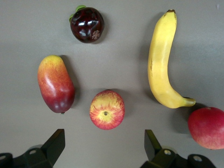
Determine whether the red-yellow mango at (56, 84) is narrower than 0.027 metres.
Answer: No.
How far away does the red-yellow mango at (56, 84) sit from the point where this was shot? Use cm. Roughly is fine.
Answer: 26 centimetres.
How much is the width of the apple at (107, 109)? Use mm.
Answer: 66 millimetres.
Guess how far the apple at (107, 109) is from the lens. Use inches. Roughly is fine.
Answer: 10 inches.
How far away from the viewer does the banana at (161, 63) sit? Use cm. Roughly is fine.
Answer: 24 centimetres.
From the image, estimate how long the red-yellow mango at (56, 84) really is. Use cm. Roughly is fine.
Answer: 11 centimetres.
